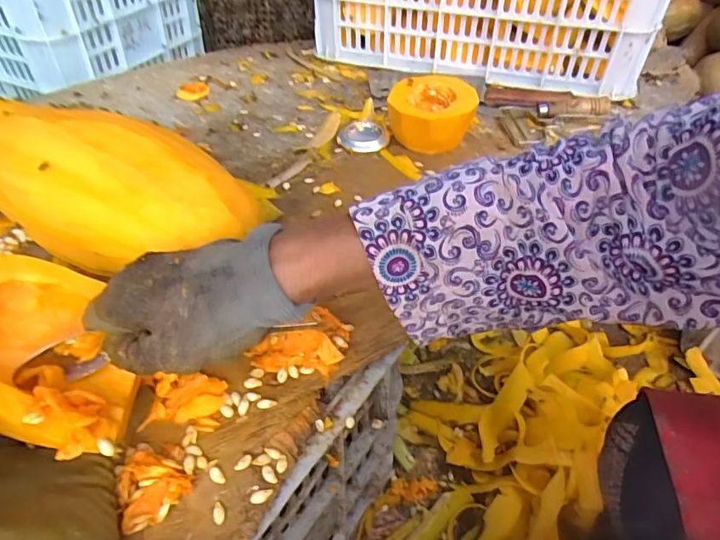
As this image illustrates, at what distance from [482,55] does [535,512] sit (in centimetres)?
59.2

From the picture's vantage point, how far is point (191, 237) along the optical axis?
0.305 m

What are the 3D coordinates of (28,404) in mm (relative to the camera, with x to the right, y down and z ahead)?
(-160, 65, 234)

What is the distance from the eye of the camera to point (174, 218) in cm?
30.5

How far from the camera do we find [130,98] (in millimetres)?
630

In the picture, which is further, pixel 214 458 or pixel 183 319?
pixel 214 458

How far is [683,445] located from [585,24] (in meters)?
0.561

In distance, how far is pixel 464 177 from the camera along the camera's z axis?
256mm

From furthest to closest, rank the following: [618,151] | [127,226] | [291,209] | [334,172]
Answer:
[334,172]
[291,209]
[127,226]
[618,151]

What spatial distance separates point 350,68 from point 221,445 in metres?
0.606

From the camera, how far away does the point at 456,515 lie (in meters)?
0.540

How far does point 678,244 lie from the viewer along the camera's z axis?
22.7 centimetres

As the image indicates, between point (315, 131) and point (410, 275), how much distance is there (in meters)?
0.401

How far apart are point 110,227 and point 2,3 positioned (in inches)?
18.54

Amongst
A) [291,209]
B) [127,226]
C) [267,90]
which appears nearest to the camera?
[127,226]

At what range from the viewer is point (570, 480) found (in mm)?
534

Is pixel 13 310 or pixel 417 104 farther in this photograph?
pixel 417 104

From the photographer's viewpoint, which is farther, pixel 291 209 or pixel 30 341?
pixel 291 209

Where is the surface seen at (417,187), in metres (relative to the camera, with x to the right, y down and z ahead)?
(0.031, -0.045, 0.263)

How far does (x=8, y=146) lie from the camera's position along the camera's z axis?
34.3cm

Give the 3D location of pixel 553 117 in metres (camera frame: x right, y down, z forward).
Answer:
(0.253, -0.200, 0.628)

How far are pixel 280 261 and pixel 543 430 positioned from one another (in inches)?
18.20

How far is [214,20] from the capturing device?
3.929ft
